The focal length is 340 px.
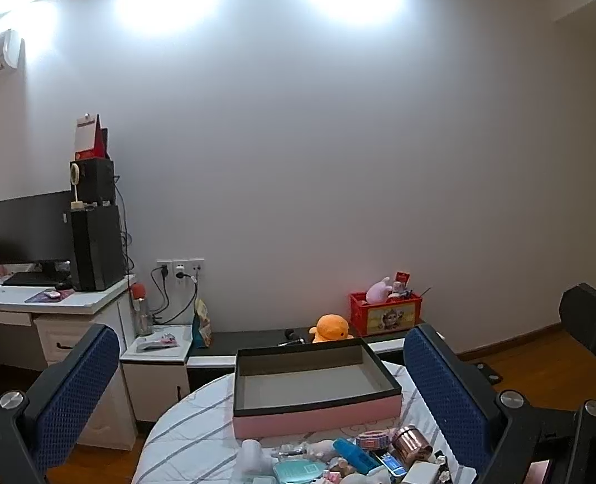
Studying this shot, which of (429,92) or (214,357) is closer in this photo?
(214,357)

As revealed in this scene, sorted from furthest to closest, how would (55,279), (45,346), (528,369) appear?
1. (528,369)
2. (55,279)
3. (45,346)

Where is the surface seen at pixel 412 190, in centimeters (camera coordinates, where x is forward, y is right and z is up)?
(176.0, 61.8, 26.8)

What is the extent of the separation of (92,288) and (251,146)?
39.30 inches

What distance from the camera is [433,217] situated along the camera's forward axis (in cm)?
179.4

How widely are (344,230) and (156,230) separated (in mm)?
943

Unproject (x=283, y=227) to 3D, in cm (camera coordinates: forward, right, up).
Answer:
(168.8, -7.2, 7.0)

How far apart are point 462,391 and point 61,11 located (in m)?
2.403

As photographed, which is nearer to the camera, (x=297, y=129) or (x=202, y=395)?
(x=202, y=395)

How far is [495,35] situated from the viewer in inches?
67.98

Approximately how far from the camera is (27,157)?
1454 mm

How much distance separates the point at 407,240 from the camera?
5.865ft

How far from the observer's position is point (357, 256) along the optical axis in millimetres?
1758

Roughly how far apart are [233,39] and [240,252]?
1113 millimetres

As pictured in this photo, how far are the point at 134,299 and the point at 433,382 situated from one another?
162.9cm

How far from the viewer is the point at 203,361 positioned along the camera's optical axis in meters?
1.376

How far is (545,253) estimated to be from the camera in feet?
6.400

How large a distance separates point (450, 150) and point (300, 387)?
63.89 inches

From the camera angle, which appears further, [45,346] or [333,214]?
[333,214]

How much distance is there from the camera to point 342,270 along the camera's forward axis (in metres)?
1.755

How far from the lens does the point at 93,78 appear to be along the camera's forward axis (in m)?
1.460

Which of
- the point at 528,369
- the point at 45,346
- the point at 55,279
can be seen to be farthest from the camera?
the point at 528,369

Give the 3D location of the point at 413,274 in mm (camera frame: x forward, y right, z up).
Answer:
(1815, 635, -181)
